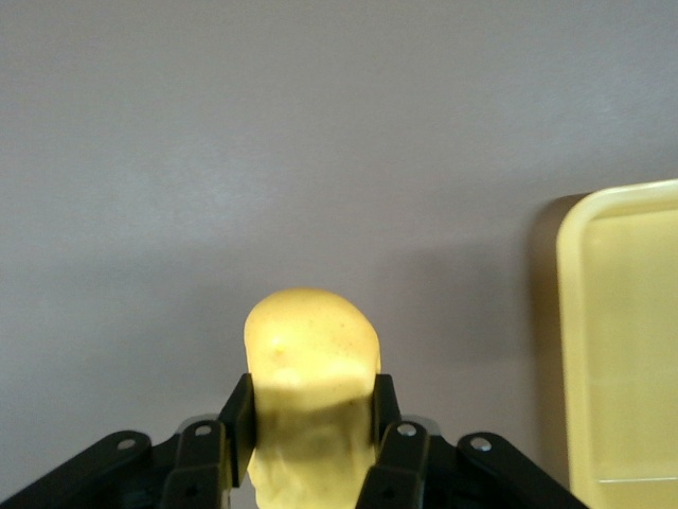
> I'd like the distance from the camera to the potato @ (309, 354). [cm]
Roughly 14.5 centimetres.
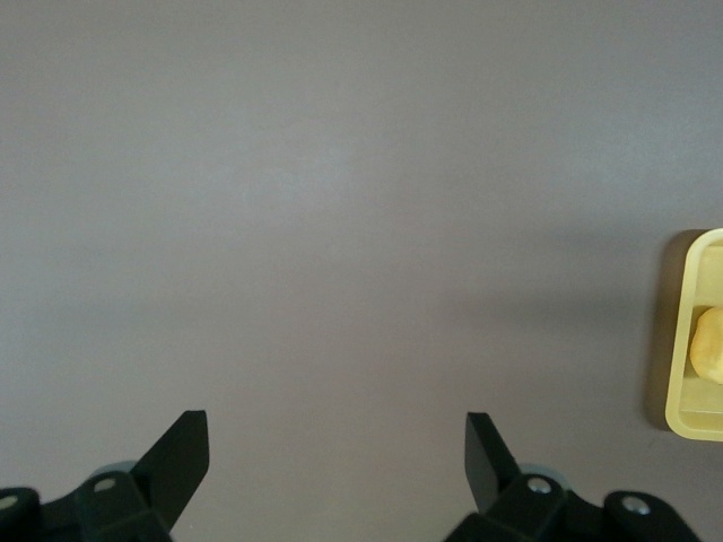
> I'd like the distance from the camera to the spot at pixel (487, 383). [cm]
Roughly 59.3 centimetres.
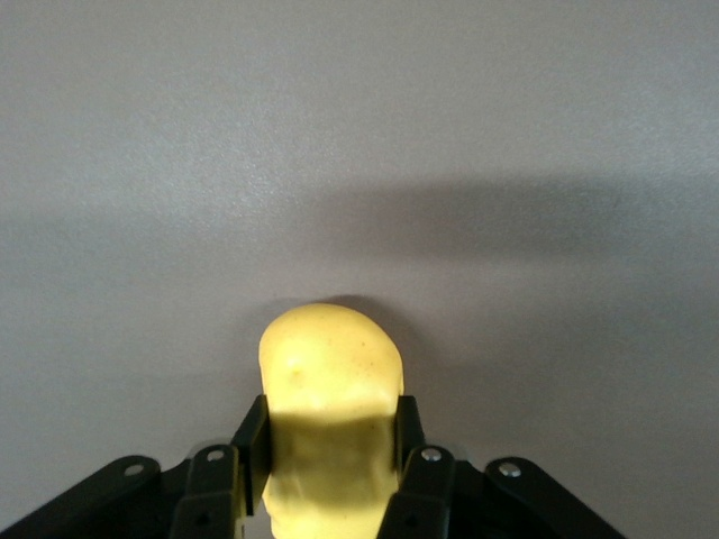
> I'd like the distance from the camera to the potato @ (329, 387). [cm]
Roughly 13.9 centimetres.
